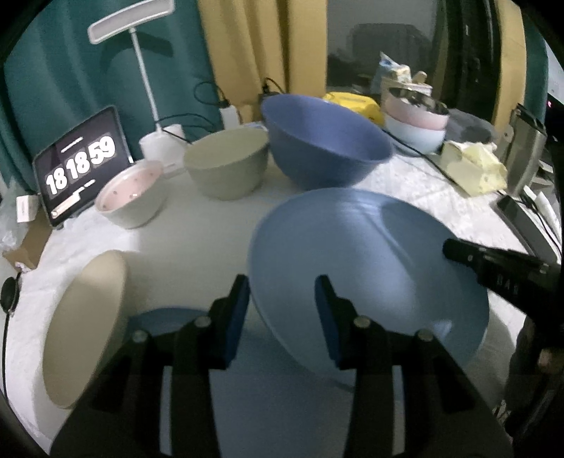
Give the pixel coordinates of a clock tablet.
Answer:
[81, 165]

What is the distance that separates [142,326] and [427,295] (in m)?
0.251

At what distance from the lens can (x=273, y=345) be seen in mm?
154

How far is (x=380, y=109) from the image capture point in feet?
1.381

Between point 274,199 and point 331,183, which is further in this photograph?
point 274,199

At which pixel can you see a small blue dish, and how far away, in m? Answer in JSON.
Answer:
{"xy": [165, 321], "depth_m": 0.157}

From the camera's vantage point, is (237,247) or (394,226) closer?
(394,226)

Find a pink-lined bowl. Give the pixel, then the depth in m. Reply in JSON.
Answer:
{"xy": [130, 194], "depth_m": 0.297}

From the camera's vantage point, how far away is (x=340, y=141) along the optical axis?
297 mm

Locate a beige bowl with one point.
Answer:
(225, 162)

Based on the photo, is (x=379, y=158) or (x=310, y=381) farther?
(x=379, y=158)

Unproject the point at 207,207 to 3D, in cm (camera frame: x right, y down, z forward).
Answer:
(-10.0, -2.7, 28.2)

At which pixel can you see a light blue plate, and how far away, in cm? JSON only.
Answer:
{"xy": [370, 267], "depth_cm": 17.8}

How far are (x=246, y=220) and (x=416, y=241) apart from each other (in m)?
0.191

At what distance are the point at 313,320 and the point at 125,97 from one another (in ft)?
1.630

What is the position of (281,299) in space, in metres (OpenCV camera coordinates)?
(0.001, 0.045, 0.132)

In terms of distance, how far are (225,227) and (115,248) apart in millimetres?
174

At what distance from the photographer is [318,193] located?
20.3cm

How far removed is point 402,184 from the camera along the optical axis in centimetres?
27.4

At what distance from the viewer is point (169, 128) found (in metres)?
0.353

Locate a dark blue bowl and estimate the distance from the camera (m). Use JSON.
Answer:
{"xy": [327, 140], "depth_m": 0.302}

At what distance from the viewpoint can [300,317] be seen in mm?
129

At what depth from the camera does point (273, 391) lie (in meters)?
0.126
